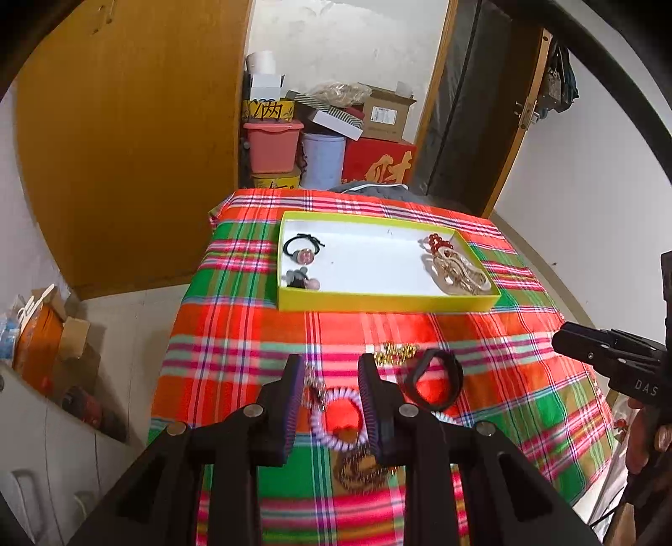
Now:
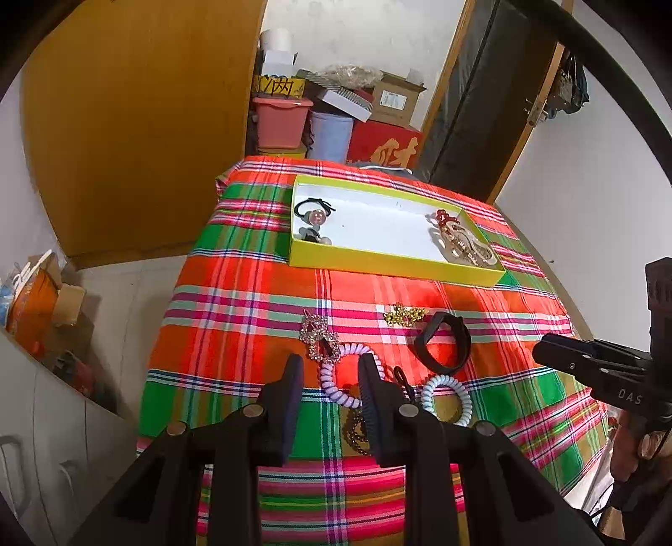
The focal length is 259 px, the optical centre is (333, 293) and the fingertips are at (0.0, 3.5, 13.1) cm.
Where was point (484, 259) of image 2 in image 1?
[478, 285]
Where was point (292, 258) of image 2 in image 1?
[280, 304]
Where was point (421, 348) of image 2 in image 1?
[411, 387]
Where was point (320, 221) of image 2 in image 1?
[308, 260]
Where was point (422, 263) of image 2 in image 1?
[412, 299]
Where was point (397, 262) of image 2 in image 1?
[386, 300]
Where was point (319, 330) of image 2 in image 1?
[308, 378]
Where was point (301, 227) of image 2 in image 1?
[289, 270]
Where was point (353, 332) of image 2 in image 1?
[343, 376]
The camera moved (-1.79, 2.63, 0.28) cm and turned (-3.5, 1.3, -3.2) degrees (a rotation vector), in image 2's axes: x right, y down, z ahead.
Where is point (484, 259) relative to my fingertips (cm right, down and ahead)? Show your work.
Same point in image 1: (478, 285)
Lens distortion: too large to triangulate
Depth by eye ≈ 29.0 cm
Right of the camera ≈ 19.5 cm
Down from the camera ≈ -4.3 cm
From the fingertips = (right, down, depth) - fingertips = (19.5, -4.3, 29.0) - (0.0, 3.5, 13.1) = (19.5, -7.8, 15.9) cm
Is that point where the fingertips would close? no
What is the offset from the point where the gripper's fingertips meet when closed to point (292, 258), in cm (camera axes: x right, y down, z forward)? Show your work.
Same point in image 1: (280, 304)
Lens distortion: small
Without the rotation = (280, 304) rotated by (3.5, -1.3, 3.2) degrees = (274, 285)
Shift in y = 285 - 258 = 27 px
Pixels from centre = 285 - 293 = -8 px
Depth = (focal length × move down - pixels from centre × move ahead) / shift = (259 × 2.63 - (-8) × 0.28) / 27 = (681.17 - (-2.24)) / 27 = 683.41 / 27 = 25.3 cm
Right of the camera = (x - centre x) × depth / focal length = (292 - 333) × 25.3 / 259 = -4.0 cm
Down from the camera = (y - centre y) × depth / focal length = (258 - 293) × 25.3 / 259 = -3.4 cm
From the fingertips = (right, down, depth) - fingertips = (-4.0, -3.4, 25.3) - (0.0, 3.5, 13.1) = (-4.0, -6.9, 12.2) cm
Is that point where the fingertips would close? no
